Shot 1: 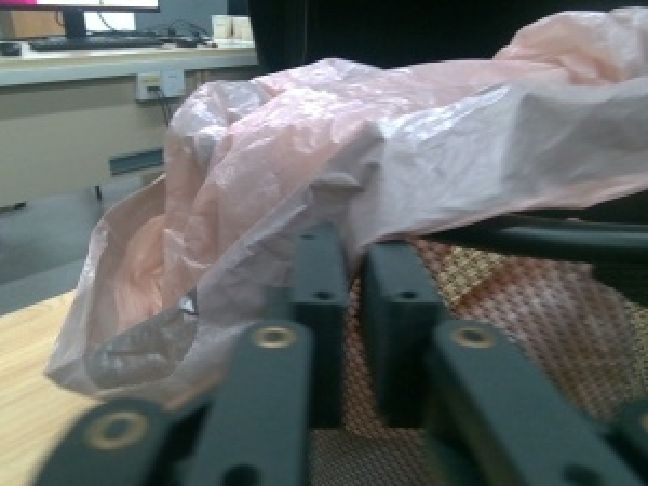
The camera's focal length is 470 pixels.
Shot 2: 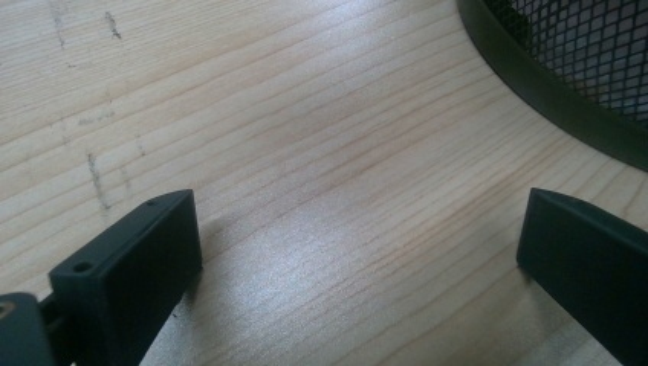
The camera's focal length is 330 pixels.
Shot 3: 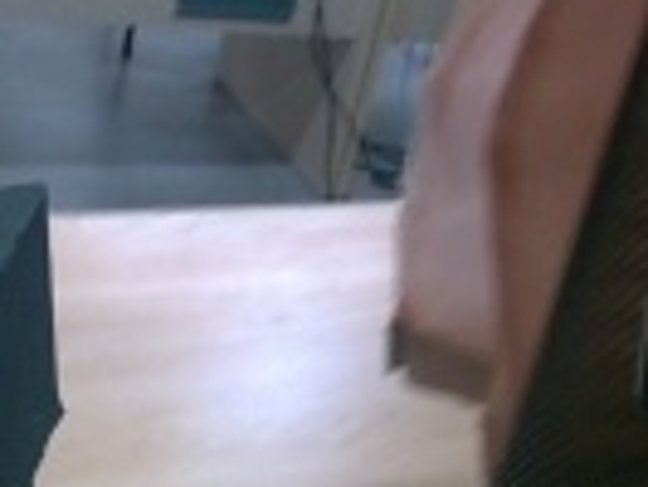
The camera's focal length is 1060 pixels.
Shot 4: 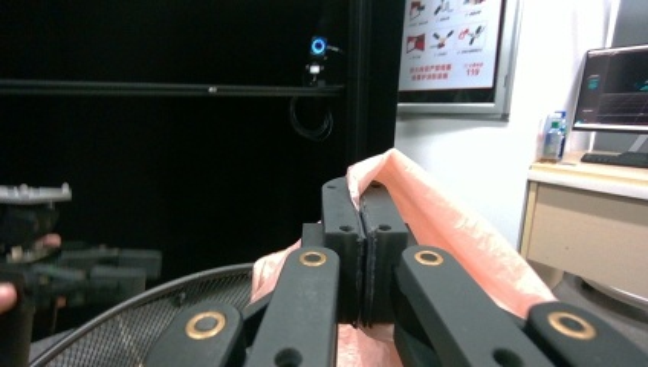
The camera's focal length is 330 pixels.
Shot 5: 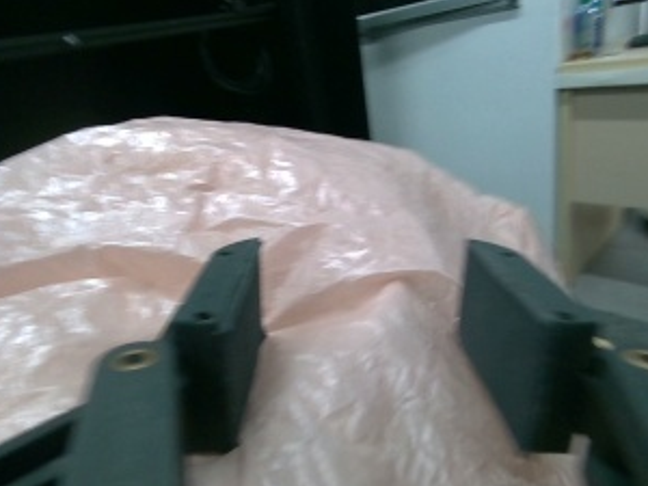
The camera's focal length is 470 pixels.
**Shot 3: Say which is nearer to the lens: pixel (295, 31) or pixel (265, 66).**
pixel (295, 31)

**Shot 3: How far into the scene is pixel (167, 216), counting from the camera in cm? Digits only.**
60.6

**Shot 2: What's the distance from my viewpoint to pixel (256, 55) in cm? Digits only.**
13.6

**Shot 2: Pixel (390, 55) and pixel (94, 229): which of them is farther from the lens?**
pixel (390, 55)

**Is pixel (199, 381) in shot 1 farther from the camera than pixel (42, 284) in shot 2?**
Yes.

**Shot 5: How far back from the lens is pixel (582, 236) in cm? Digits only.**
161.3

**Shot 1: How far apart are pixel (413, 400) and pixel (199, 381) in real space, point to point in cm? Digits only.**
7.4

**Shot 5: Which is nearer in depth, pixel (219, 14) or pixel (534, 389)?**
pixel (534, 389)

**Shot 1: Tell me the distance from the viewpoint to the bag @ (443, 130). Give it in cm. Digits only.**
11.9

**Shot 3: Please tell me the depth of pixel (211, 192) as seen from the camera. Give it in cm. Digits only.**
192.8

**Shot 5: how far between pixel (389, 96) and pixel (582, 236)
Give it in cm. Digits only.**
84.7

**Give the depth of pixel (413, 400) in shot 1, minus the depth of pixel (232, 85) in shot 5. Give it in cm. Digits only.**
-147.7

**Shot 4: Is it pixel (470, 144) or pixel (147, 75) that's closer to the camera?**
pixel (147, 75)

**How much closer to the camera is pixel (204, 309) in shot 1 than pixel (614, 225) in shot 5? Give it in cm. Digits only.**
170.6

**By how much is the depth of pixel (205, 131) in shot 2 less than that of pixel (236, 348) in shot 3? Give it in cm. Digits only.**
39.7

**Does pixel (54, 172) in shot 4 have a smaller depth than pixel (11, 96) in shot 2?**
No.

